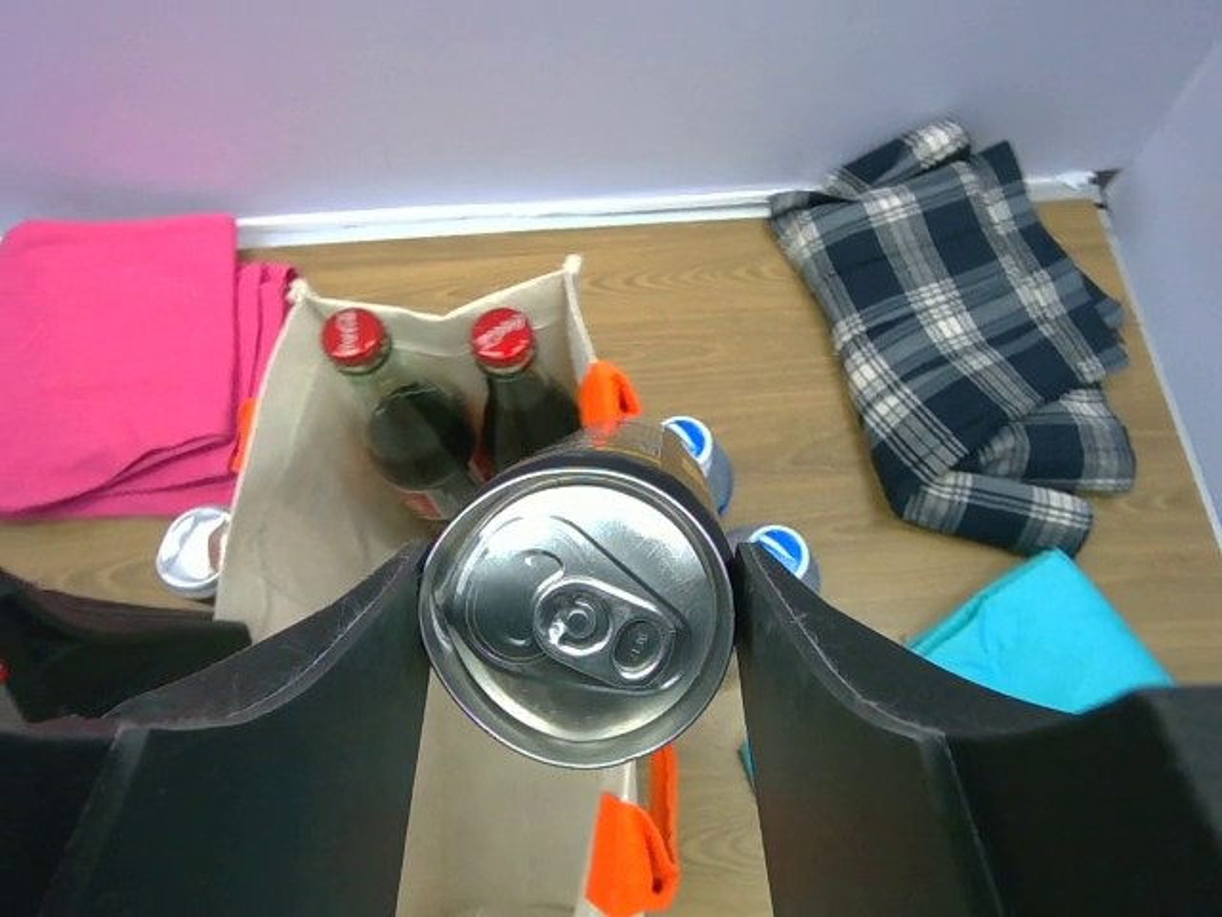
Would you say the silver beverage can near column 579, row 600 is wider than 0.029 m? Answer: yes
